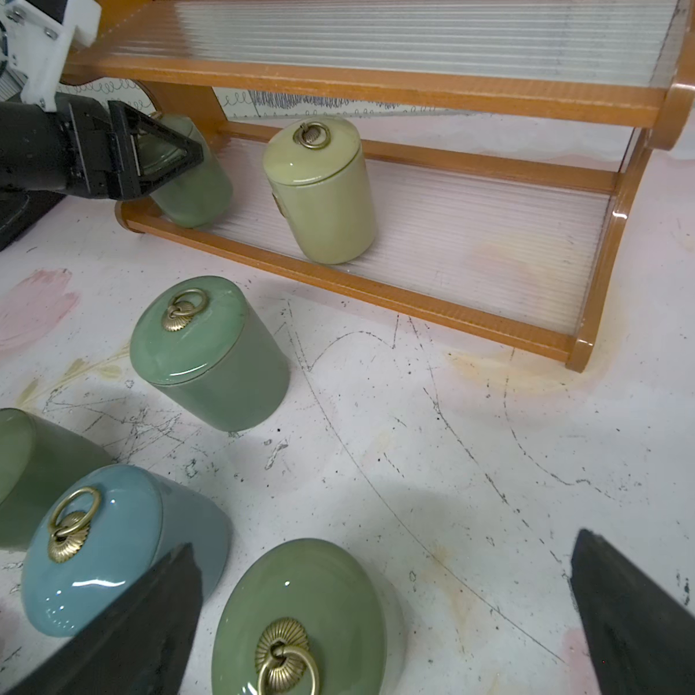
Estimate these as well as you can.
planar gripper move to the green canister at x=317, y=175 (millimeters; use signs: + is right and up) ... [-51, 61]
the green canister at x=317, y=175 depth estimate (millimeters) ... 285
fingertip approach distance the blue canister at x=124, y=515 (millimeters) ... 75
